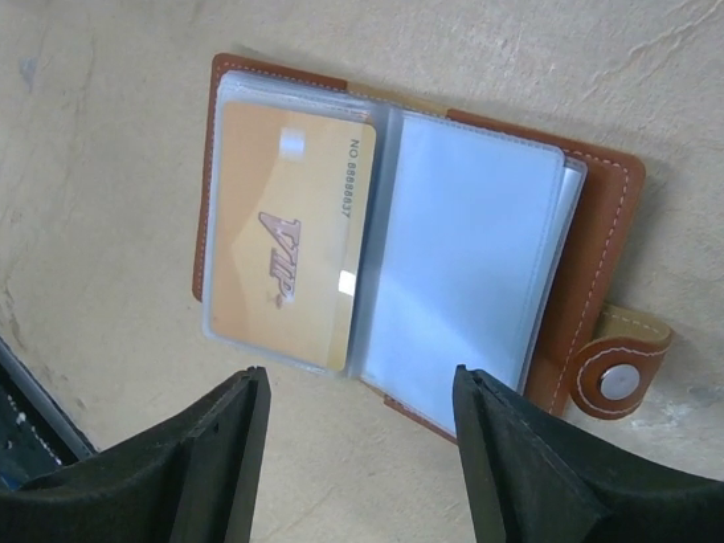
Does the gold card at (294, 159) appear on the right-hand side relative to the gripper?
No.
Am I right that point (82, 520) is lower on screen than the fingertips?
Yes.
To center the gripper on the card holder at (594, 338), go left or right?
Right.
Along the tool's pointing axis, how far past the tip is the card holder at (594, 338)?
Around 0.4 inches.
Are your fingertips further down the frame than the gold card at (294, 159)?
Yes.
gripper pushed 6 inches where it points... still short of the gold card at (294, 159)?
No.
